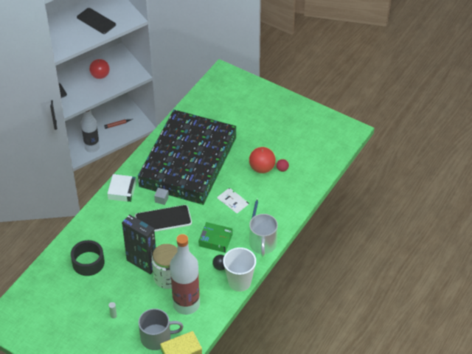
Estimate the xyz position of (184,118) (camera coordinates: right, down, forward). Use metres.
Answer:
(-0.162, -0.183, 3.681)

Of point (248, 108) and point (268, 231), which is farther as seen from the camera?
point (248, 108)

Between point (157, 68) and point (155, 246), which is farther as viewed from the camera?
point (157, 68)

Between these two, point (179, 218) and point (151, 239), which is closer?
point (151, 239)

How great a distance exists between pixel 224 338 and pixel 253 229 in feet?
2.464

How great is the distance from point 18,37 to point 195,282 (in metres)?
1.051

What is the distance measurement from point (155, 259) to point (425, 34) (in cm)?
221.0

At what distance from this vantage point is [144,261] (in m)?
3.332

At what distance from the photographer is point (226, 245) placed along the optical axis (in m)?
3.397

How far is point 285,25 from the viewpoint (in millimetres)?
5008

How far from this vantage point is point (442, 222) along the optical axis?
14.359ft

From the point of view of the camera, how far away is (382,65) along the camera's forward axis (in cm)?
490.8

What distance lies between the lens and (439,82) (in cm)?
484.4

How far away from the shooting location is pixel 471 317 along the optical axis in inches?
161.70

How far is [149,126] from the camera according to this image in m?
4.672

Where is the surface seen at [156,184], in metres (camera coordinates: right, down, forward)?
(-0.238, 0.023, 3.535)

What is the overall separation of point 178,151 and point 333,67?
1.480m
